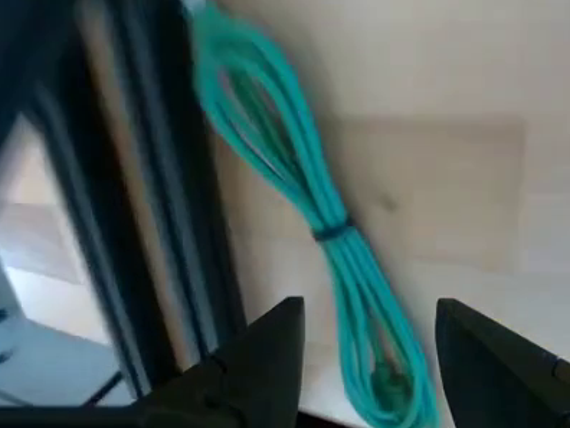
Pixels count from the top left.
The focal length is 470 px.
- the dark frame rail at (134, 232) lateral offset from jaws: 95 mm to the left
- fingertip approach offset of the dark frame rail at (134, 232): 96 mm
